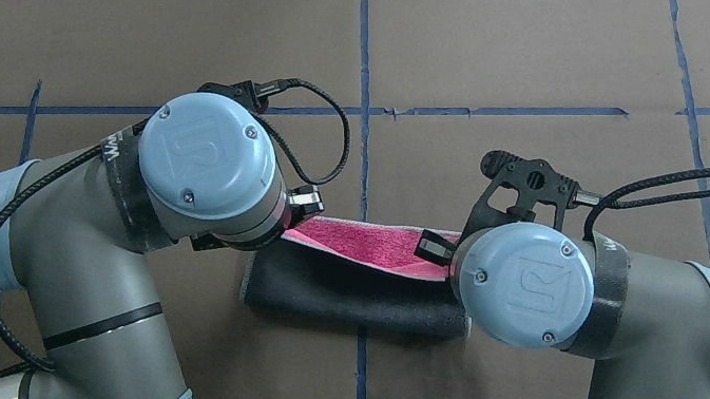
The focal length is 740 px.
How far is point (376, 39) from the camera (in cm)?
93.4
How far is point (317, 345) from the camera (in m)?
0.794
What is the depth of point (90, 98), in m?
0.897
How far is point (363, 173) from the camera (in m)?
0.866
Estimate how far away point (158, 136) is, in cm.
44.0
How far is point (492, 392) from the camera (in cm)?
78.5
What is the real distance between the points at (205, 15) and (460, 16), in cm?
32.6
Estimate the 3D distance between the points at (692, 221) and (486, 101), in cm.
27.6
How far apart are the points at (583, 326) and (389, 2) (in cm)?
60.1
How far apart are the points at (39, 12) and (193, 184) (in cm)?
64.1
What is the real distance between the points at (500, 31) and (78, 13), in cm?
53.8
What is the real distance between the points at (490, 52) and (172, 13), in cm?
40.7
